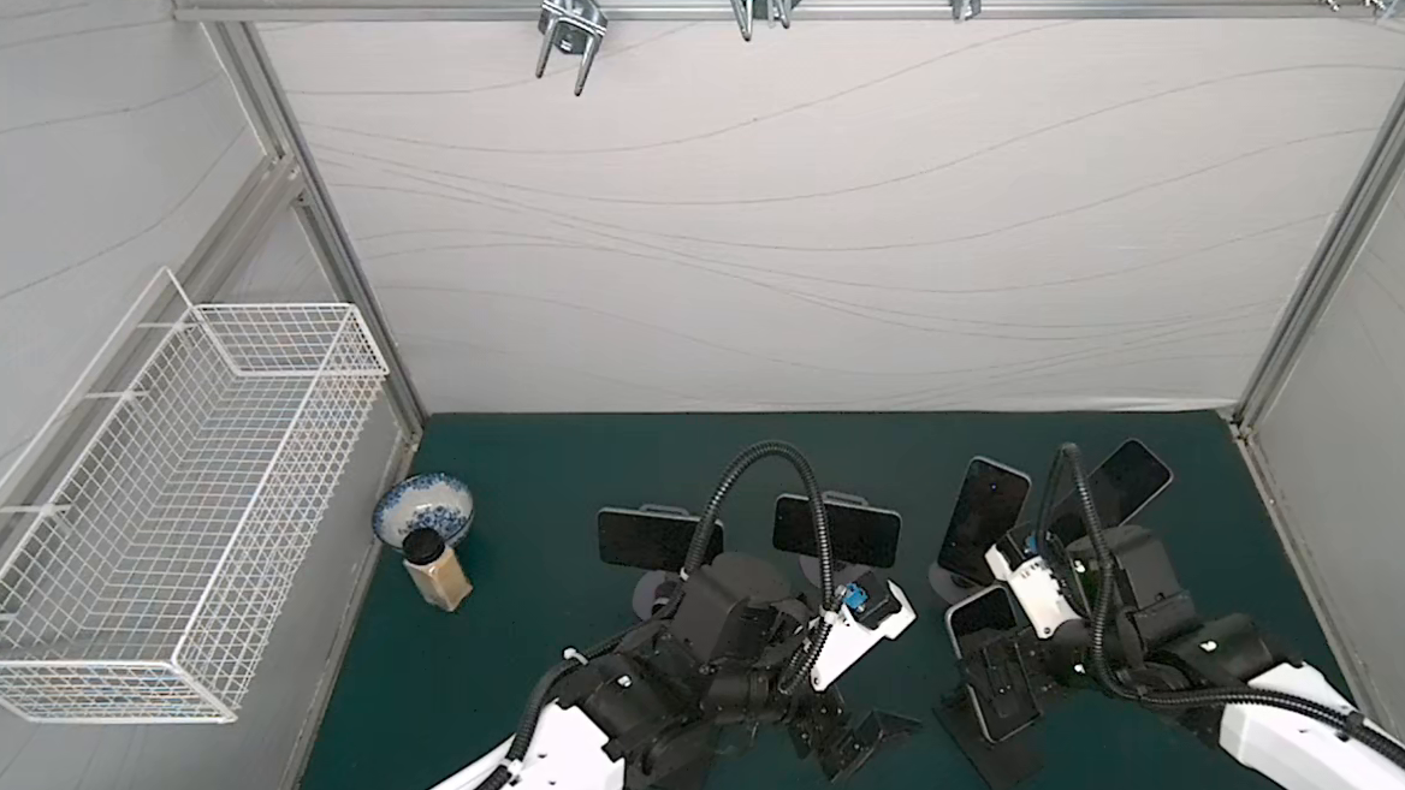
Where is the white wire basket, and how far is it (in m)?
(137, 548), 0.699 m
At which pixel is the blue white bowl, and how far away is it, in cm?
(439, 502), 111.0 cm
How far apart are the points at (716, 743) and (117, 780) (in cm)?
51.7
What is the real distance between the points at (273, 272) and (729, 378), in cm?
55.1
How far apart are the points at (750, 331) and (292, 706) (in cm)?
69.3
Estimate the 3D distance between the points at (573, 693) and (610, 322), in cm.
68.8
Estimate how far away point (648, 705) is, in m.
0.560
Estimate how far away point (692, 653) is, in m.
0.586
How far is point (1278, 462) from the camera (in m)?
1.241
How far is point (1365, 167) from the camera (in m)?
0.990
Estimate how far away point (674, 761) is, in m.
0.554
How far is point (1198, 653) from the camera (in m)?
0.586
